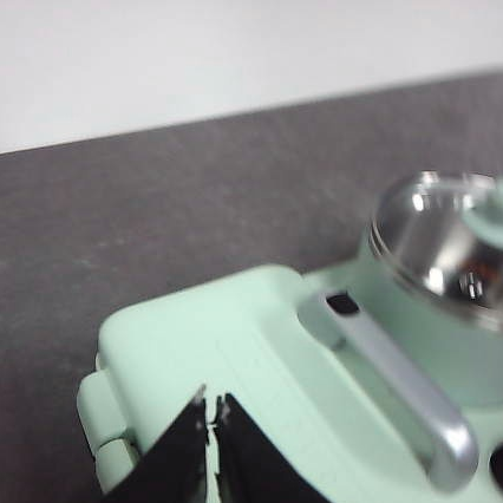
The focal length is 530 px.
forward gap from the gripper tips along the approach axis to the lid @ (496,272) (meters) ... 0.245
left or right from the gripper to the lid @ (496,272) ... right
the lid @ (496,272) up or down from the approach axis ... down
